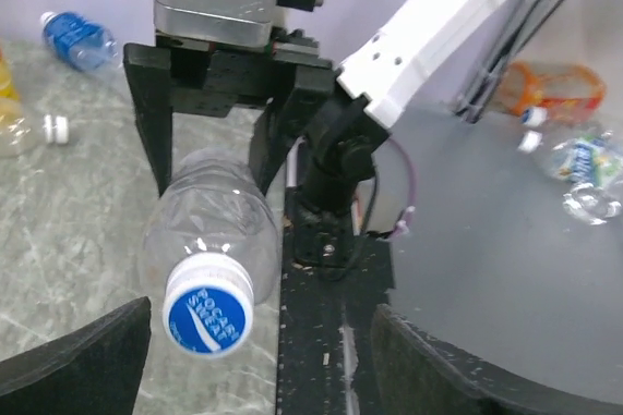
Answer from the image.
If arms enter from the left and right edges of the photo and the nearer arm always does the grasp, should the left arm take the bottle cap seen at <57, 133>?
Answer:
Yes
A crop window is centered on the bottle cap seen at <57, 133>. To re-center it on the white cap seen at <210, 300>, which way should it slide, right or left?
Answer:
Right
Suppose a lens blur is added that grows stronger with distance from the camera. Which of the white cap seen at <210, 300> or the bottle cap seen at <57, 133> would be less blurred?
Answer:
The white cap
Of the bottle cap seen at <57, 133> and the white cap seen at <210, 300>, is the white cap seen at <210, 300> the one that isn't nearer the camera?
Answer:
No
